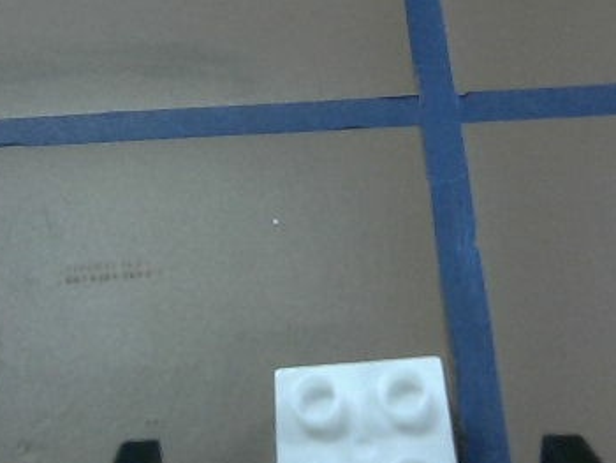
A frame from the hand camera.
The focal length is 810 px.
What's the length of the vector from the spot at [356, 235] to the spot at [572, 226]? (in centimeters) 5.0 centimeters
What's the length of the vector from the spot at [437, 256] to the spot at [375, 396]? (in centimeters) 4.9 centimeters
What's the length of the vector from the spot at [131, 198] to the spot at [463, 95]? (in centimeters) 9.0 centimeters
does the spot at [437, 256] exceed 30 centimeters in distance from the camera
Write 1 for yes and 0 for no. 0
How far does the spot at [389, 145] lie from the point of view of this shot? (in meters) 0.206 meters
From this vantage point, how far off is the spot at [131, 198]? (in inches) 8.1 inches
